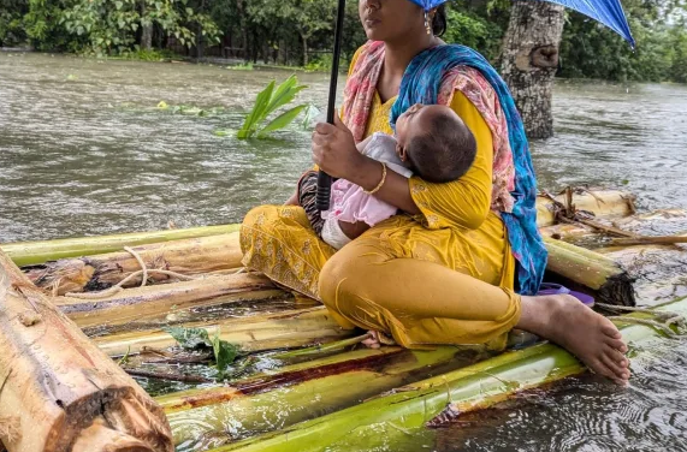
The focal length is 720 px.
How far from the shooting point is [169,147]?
6.43 meters

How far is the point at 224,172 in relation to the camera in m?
5.57

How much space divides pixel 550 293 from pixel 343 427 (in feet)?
3.92

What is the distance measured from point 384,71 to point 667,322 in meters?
1.36

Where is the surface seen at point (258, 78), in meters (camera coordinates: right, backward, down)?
(-1.85, -15.46, -3.19)

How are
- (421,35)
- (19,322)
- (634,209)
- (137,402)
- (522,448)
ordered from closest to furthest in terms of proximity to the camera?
(137,402)
(19,322)
(522,448)
(421,35)
(634,209)

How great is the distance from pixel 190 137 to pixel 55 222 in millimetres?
3283

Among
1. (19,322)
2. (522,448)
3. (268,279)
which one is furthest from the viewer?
(268,279)

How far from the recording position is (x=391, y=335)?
2.28 metres

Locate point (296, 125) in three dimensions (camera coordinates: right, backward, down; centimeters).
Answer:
(-56, -854, -119)

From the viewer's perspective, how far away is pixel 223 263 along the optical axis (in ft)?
9.86

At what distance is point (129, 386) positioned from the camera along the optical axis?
1348mm

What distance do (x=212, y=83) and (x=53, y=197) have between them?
936cm

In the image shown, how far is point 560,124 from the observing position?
1011 centimetres

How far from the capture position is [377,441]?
6.01 feet

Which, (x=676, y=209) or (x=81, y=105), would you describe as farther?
(x=81, y=105)

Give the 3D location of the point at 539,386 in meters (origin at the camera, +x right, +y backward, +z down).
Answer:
(0.59, -2.28, 0.49)

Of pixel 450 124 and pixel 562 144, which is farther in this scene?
pixel 562 144

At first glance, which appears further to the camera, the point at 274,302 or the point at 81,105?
the point at 81,105

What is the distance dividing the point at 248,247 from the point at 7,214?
6.18ft

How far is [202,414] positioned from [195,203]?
2.93 metres

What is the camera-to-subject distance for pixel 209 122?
27.1ft

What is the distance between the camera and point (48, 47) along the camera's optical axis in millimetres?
19888
